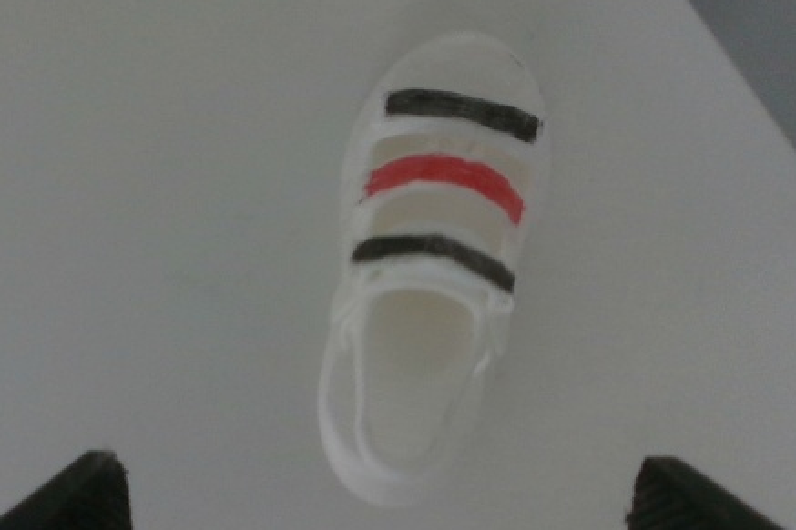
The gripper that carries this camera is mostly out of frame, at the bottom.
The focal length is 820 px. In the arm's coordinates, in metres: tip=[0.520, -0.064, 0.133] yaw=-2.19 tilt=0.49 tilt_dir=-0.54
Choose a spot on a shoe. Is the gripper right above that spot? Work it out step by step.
Shoe: at (427, 277)
Going straight down, the gripper lands at: (372, 465)
Error right in the picture ~ 0.014 m
Error up in the picture ~ 0.048 m
Picture right, in the arm's axes = (cos(yaw), sin(yaw)) = (cos(-2.19), sin(-2.19)) = (-0.580, -0.814)
Picture up, in the arm's axes = (-sin(yaw), cos(yaw)) = (0.814, -0.580)
Move = error right * picture right + error up * picture up = 0.014 * (-0.580, -0.814) + 0.048 * (0.814, -0.580) = (0.031, -0.039) m
Goal = tip + move = (0.520, -0.064) + (0.031, -0.039) = (0.551, -0.103) m
Distance to move = sqrt(0.031**2 + (-0.039)**2) = 0.050 m
Lined up (within 0.02 m)? 0.050 >= 0.02, so no
